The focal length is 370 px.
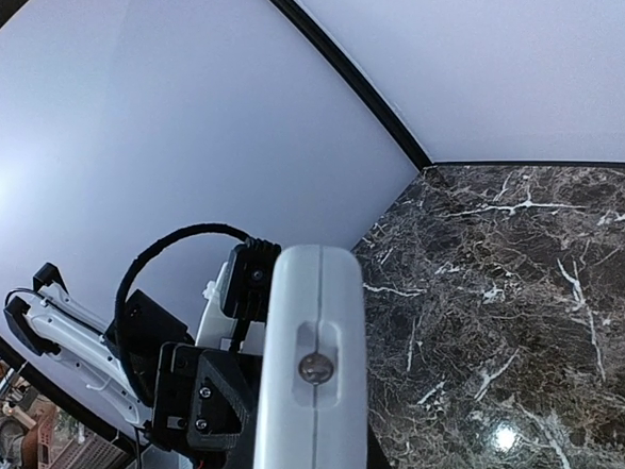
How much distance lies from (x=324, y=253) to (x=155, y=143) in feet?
2.308

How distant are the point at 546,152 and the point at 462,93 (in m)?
0.179

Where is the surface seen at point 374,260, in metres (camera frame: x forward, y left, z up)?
(0.692, -0.118, -0.049)

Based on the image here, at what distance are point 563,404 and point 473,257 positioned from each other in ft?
0.878

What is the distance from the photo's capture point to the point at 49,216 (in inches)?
24.15

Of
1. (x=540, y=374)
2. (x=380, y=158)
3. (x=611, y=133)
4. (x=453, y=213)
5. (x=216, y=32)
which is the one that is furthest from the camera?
(x=380, y=158)

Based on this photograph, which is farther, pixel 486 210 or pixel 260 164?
pixel 260 164

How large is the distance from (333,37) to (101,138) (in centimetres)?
53.9

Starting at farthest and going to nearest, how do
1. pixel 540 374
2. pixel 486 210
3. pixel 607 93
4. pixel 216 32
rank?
pixel 216 32, pixel 486 210, pixel 607 93, pixel 540 374

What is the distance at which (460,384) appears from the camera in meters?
0.358

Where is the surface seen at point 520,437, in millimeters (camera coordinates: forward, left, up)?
(262, -190, -186)

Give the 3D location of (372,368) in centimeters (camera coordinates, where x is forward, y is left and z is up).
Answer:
(47.8, -8.3, -18.5)

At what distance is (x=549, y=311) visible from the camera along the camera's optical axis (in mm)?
334

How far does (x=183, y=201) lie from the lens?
704 millimetres

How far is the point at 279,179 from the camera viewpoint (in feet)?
2.505

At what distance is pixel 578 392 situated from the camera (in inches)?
9.76

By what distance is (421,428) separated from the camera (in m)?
0.084

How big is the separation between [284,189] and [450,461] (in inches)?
28.54

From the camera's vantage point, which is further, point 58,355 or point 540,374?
point 58,355

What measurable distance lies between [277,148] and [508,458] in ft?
2.228

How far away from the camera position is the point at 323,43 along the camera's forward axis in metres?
0.738

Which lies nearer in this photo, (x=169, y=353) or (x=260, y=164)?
(x=169, y=353)

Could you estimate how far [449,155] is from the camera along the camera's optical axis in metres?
0.768
